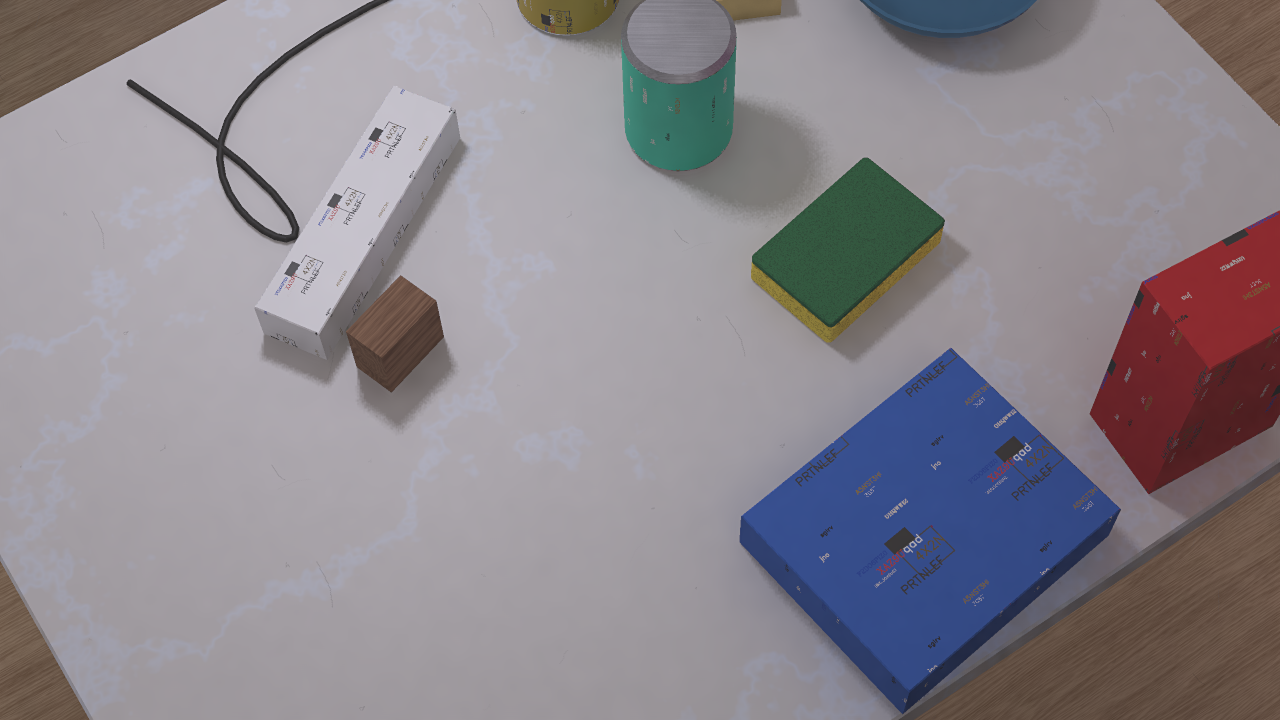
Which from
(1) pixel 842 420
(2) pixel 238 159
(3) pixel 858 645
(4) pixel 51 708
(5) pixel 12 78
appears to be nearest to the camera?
(3) pixel 858 645

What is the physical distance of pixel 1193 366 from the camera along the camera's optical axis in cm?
115.5

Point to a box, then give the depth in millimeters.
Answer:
(358,223), 1347 millimeters

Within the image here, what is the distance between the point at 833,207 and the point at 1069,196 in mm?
165

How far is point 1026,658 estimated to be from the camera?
2.13 m

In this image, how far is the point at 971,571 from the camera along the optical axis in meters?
1.22

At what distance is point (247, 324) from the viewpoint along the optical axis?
1355mm

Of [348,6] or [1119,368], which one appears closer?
[1119,368]

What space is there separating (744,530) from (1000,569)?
0.505 feet

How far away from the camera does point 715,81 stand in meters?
1.32

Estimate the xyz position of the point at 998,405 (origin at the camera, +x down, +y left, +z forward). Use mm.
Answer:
(28, -220, 1272)

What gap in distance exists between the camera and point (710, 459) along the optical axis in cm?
130.5

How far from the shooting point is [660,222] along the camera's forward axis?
54.58 inches

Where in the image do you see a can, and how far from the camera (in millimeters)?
(678, 81), 1309 millimeters

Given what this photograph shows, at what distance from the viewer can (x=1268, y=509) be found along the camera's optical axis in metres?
2.20

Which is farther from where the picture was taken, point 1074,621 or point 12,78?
point 12,78

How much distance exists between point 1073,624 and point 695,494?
967 millimetres

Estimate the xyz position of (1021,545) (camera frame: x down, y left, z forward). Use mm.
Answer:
(110, -226, 1229)

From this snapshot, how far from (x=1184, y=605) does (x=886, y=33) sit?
0.94m
